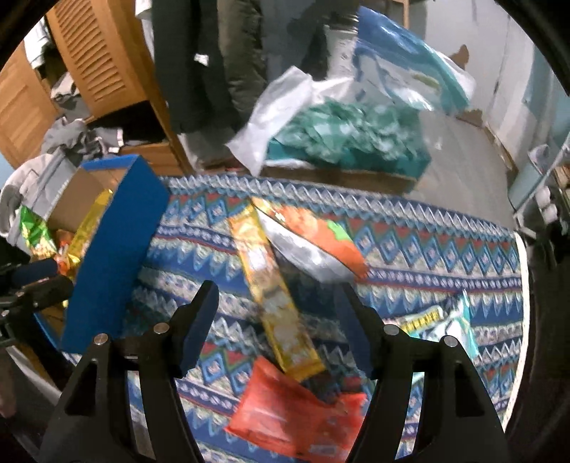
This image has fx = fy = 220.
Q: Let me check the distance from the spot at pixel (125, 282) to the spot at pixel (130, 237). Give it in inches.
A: Roughly 2.8 in.
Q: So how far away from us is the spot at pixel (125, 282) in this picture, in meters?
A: Estimated at 0.274 m.
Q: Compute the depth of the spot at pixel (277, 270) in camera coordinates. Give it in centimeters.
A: The depth is 24.9 cm.
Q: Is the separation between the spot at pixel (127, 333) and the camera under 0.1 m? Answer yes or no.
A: No
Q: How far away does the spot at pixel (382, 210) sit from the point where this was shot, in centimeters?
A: That's 28.3 cm.
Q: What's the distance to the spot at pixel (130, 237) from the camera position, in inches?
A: The camera is 11.0 in from the spot at pixel (130, 237).
